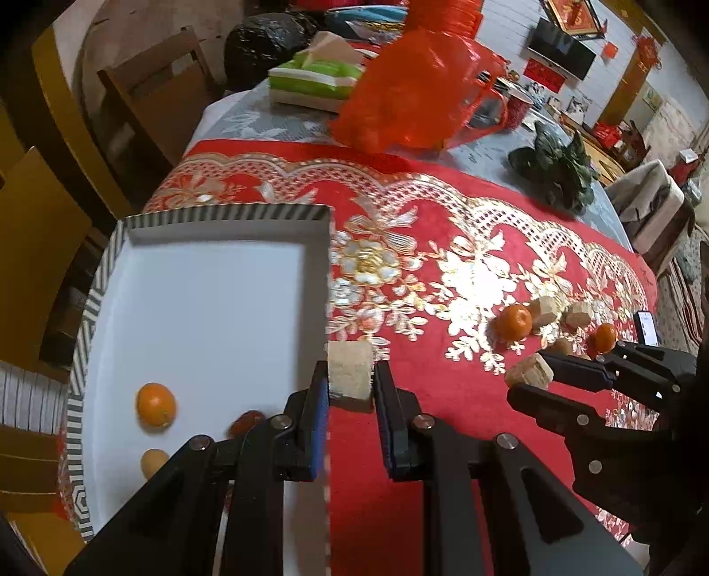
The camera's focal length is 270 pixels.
Looking at the pale sugarcane chunk and the red plastic bag, what sits nearer the lens is the pale sugarcane chunk.
Edge to edge, the pale sugarcane chunk spans 2 cm.
Weighing the small yellow fruit against the white striped tray for camera distance, the nearer is the small yellow fruit.
From the small yellow fruit located at [153, 461] to the tissue box located at [314, 77] it is 49 cm.
In camera coordinates, the tissue box has a depth of 31 cm.
